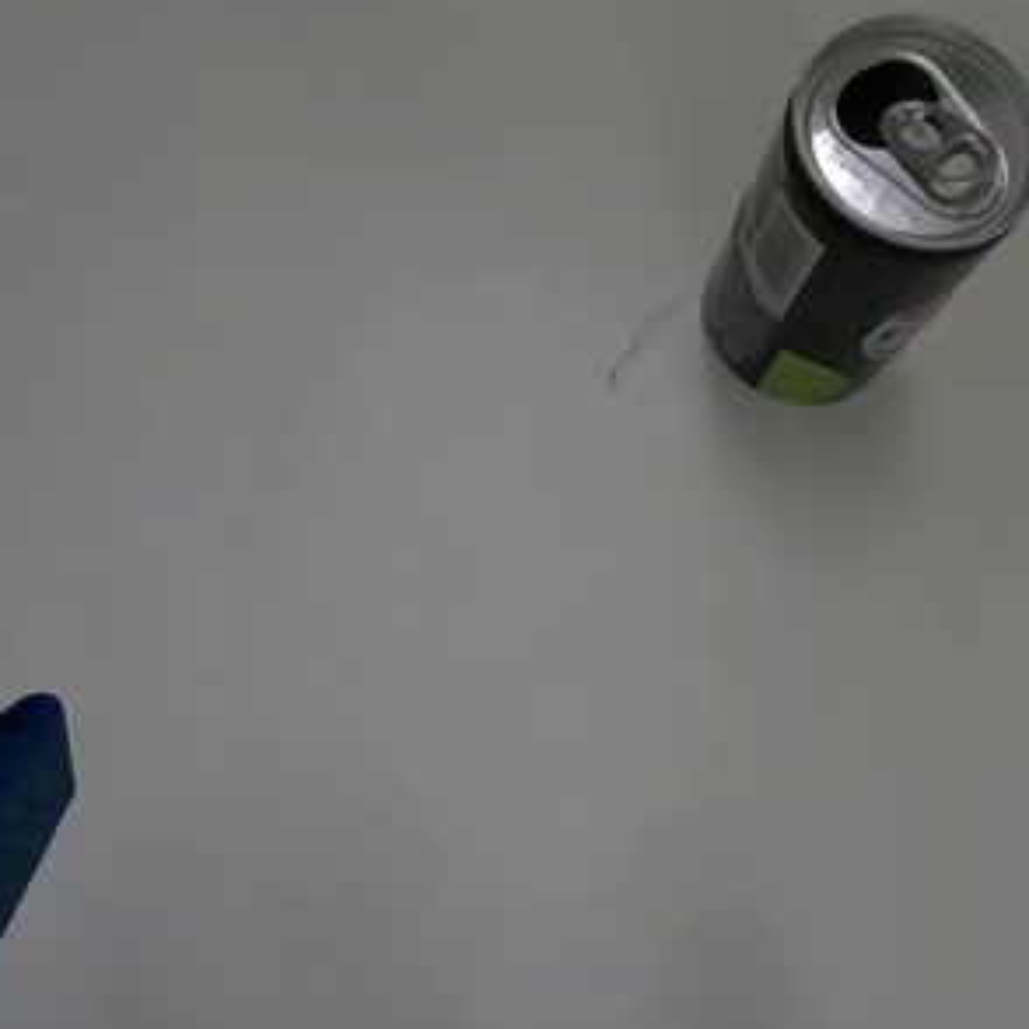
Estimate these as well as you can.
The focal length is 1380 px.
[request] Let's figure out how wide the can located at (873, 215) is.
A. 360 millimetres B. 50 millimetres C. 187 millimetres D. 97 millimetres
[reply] B
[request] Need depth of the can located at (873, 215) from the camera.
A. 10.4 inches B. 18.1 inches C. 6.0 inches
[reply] A
